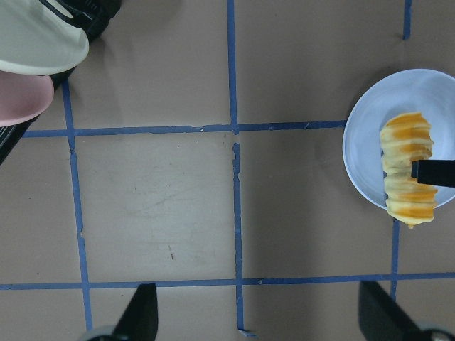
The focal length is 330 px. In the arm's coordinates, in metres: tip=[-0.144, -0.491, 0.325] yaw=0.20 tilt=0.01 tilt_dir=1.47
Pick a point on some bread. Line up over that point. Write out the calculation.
Bread: at (407, 142)
Going straight down, the gripper lands at: (238, 187)
Offset right in the image ≈ 0.222 m
Offset up in the image ≈ 0.062 m
Image right, in the arm's axes = (cos(yaw), sin(yaw)) = (cos(0.20), sin(0.20)) = (0.980, 0.199)
Image up, in the arm's axes = (-sin(yaw), cos(yaw)) = (-0.199, 0.980)
Move = offset right · image right + offset up · image up = 0.222 · (0.980, 0.199) + 0.062 · (-0.199, 0.980) = (0.205, 0.105) m
Target = tip + move = (-0.144, -0.491) + (0.205, 0.105) = (0.061, -0.386) m
Distance to move = √(0.205² + 0.105²) = 0.230 m
Lined up already (within 0.02 m)? 0.230 ≥ 0.02, so no
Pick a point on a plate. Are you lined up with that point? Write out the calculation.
Plate: at (422, 90)
Going straight down, the gripper lands at: (238, 187)
Offset right in the image ≈ 0.262 m
Offset up in the image ≈ 0.134 m
Image right, in the arm's axes = (cos(yaw), sin(yaw)) = (cos(0.20), sin(0.20)) = (0.980, 0.199)
Image up, in the arm's axes = (-sin(yaw), cos(yaw)) = (-0.199, 0.980)
Move = offset right · image right + offset up · image up = 0.262 · (0.980, 0.199) + 0.134 · (-0.199, 0.980) = (0.230, 0.183) m
Target = tip + move = (-0.144, -0.491) + (0.230, 0.183) = (0.086, -0.308) m
Distance to move = √(0.230² + 0.183²) = 0.294 m
Lined up (within 0.02 m)? 0.294 ≥ 0.02, so no
